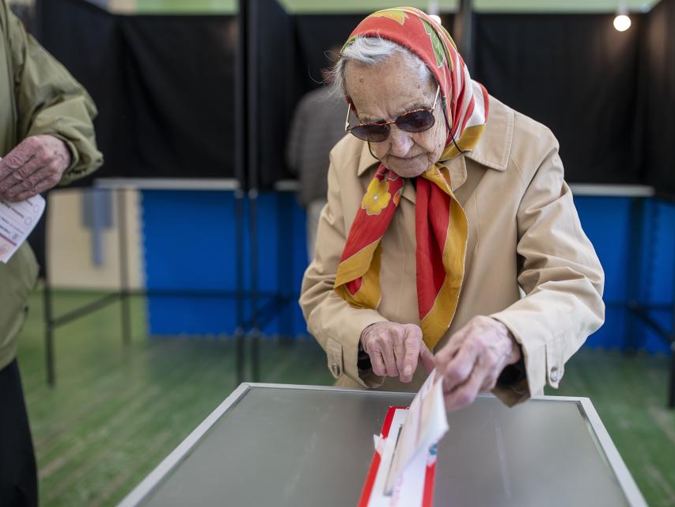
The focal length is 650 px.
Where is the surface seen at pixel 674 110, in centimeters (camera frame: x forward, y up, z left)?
(303, 68, -159)

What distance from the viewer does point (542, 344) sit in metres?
0.92

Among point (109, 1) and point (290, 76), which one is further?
point (109, 1)

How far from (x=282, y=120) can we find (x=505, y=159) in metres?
2.85

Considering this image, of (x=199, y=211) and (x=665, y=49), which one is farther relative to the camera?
(x=199, y=211)

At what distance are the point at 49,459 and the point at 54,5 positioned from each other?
2.21m

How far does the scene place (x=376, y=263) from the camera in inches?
50.2

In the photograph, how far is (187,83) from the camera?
4032 mm

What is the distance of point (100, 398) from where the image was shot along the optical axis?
10.7ft

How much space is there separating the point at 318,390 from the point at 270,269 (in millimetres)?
3242

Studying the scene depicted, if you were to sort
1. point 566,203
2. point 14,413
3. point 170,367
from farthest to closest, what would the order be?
point 170,367, point 14,413, point 566,203

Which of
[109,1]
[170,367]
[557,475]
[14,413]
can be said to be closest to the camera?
[557,475]

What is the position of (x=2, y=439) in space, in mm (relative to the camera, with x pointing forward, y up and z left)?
(1435, -404, 729)

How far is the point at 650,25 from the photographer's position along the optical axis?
137 inches

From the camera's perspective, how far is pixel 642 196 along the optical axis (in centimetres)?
357

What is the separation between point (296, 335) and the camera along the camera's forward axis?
14.5ft

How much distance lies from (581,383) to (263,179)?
6.61ft

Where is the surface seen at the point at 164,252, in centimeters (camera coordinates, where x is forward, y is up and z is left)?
(447, 1, 118)

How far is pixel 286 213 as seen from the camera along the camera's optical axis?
14.2 feet

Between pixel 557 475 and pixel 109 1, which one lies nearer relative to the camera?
pixel 557 475

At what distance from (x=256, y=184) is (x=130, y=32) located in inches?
58.1

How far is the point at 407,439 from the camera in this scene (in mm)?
789

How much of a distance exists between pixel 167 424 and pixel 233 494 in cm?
226
